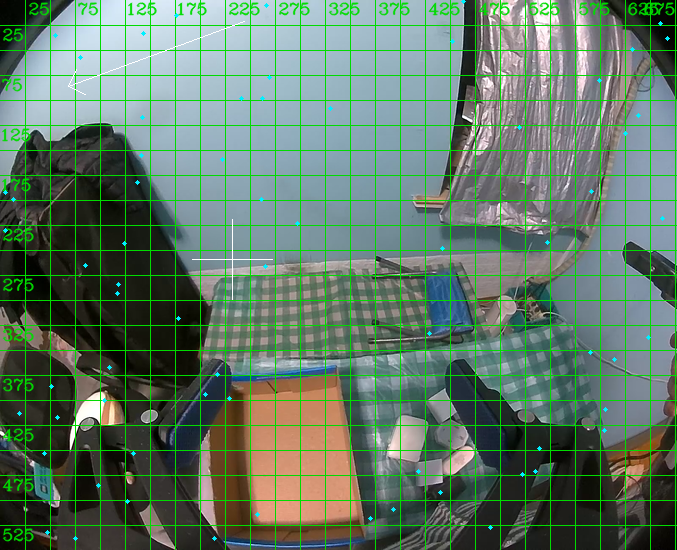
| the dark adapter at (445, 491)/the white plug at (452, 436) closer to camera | The dark adapter |
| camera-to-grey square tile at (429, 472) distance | 14 inches |
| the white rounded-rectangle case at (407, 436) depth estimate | 16 inches |
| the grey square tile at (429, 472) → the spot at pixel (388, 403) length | 7 inches |
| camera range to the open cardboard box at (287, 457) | 16 inches |
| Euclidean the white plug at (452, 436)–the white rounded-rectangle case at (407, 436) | 4 inches |
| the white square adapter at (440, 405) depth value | 17 inches |
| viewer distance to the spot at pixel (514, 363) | 20 inches |
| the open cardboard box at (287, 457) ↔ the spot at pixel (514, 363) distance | 21 inches |
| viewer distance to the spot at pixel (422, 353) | 21 inches |
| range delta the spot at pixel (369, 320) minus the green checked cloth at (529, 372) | 20 inches |
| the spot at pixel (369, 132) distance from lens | 27 inches |
